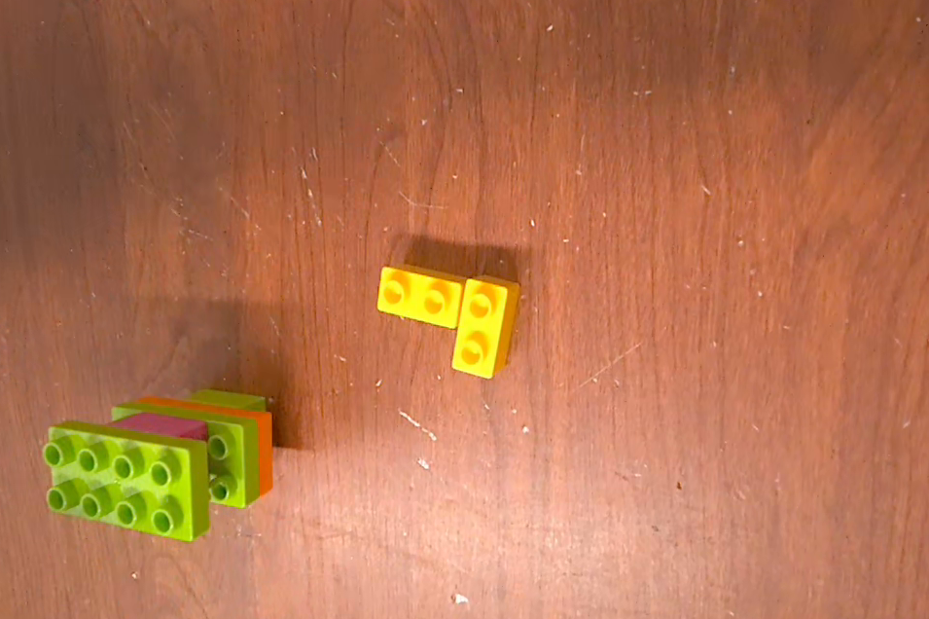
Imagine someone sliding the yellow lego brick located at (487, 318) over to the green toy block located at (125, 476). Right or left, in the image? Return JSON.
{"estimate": "left"}
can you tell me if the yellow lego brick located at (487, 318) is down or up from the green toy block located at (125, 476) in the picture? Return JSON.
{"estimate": "up"}
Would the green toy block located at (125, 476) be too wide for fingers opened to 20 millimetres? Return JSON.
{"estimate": true}
